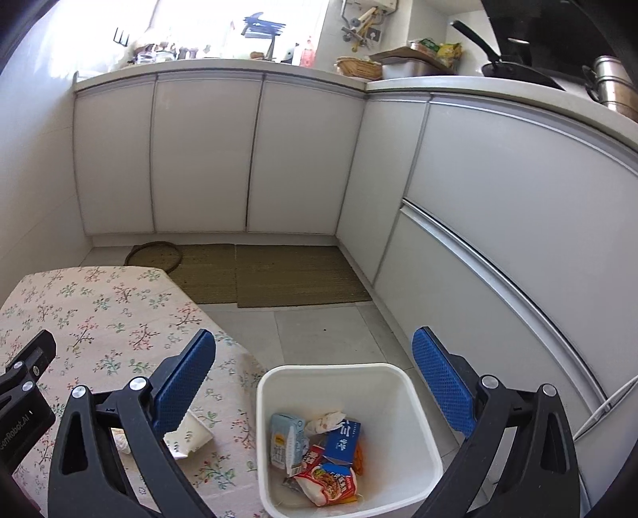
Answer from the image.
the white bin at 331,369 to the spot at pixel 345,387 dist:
56 mm
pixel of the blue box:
343,438
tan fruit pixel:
Not in this picture
